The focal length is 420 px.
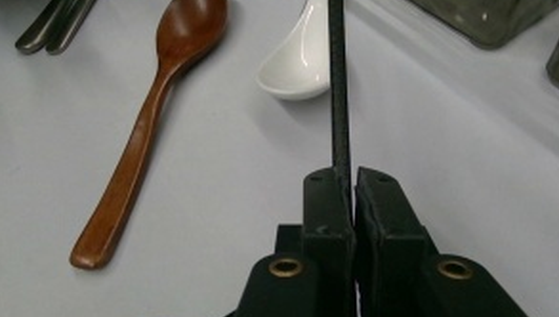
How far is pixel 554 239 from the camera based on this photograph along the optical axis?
150 mm

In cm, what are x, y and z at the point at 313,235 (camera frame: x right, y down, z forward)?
(0.6, 1.4, 7.4)

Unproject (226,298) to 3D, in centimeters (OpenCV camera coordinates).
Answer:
(-2.1, 5.5, 16.3)

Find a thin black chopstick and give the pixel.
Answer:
(338, 63)

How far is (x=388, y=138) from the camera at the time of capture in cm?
19.1

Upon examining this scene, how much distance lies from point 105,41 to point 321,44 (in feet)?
0.48

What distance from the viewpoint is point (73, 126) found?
0.23 m

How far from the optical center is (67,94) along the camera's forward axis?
0.25 m

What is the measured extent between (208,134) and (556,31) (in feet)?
0.61

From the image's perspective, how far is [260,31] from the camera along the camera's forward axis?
0.25 metres

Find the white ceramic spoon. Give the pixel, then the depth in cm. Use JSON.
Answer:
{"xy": [302, 46], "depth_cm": 22.0}

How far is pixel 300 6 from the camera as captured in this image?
257 mm

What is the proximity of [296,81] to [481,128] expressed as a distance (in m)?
0.09

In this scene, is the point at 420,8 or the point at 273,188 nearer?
the point at 273,188

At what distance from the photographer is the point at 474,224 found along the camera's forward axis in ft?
0.52

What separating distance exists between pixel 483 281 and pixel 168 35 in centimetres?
22.1

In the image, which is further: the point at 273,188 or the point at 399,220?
the point at 273,188

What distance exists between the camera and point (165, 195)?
0.648ft

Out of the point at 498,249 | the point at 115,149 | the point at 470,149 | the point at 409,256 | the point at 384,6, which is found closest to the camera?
the point at 409,256
